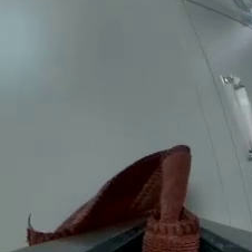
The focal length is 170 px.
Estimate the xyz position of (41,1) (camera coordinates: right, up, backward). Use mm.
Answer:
(-89, 123, -147)

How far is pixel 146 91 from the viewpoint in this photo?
140 mm

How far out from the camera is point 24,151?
0.339 feet

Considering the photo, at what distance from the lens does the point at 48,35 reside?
0.444 feet

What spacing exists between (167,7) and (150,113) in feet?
0.532

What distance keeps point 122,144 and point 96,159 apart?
21mm

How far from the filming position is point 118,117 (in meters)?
0.126

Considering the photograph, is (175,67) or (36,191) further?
(175,67)

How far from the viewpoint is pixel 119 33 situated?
0.154 meters

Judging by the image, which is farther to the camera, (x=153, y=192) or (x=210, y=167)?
(x=210, y=167)

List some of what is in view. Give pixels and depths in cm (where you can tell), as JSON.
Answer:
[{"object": "cloth", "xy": [138, 194]}, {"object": "locker door", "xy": [60, 78], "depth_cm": 12.5}]

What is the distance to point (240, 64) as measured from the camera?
199 mm

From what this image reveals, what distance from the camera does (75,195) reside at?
0.334 ft

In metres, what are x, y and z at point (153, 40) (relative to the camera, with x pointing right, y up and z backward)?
(0.025, 0.088, -0.163)

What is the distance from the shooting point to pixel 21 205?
3.62 inches

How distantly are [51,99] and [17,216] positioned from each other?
79 millimetres

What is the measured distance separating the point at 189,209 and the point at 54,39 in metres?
0.178

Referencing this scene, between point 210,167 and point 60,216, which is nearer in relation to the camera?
point 60,216
